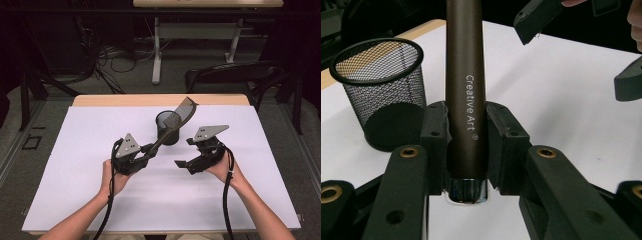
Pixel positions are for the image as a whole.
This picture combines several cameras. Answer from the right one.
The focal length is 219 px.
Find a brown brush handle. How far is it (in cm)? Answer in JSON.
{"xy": [465, 90], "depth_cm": 9.0}
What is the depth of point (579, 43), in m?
0.426
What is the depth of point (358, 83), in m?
0.184
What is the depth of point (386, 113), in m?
0.218
